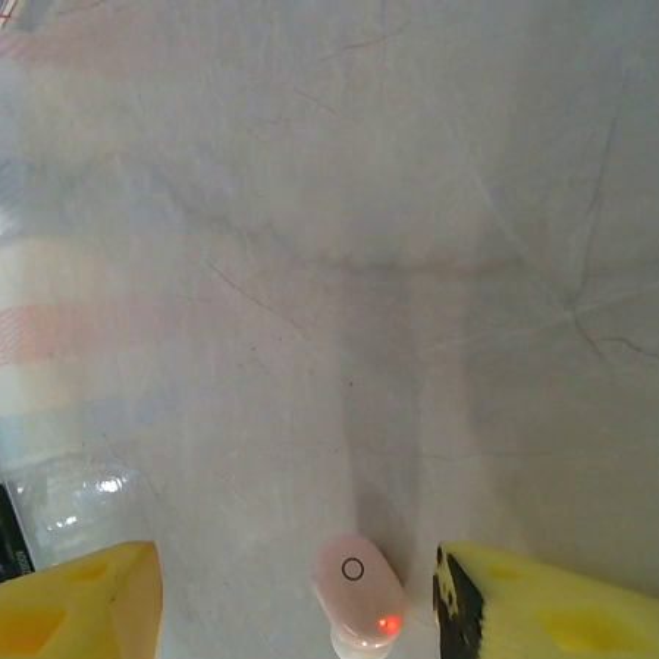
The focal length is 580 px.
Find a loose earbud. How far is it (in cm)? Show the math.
Position in the image: (355, 587)
Opposite edges: (324, 612), (401, 587)
Apparent size = √((401 - 324)² + (612 - 587)²) = 81 px
Real size ≈ 1.6 cm
Distance from the camera = focal length · real size / apparent size = 580 · 1.6 / 81 = 11.5 cm
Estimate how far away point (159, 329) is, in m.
0.184
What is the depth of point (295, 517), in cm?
13.8
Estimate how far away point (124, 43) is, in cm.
17.2
